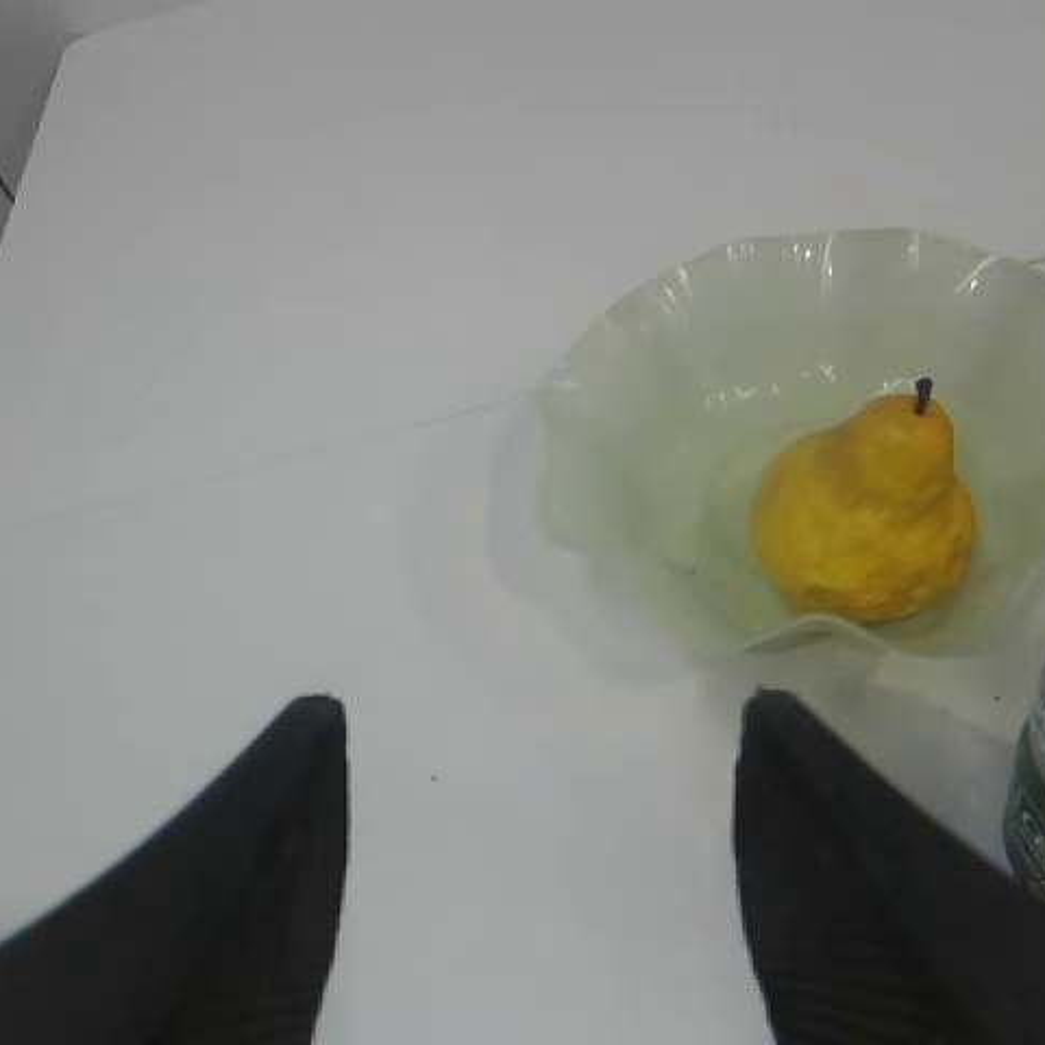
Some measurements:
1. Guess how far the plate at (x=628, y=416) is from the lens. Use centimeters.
44.8
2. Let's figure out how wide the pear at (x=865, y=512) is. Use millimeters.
70
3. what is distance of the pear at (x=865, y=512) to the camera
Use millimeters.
346
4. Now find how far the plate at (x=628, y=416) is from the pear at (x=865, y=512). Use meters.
0.127
